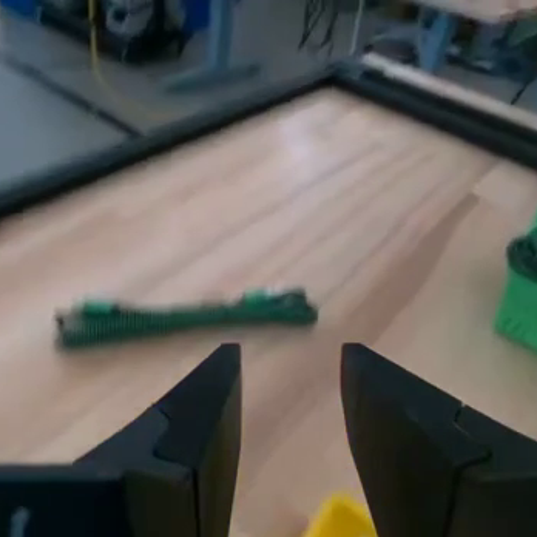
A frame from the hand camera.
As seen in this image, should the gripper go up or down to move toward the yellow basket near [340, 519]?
down
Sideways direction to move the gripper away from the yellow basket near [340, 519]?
left
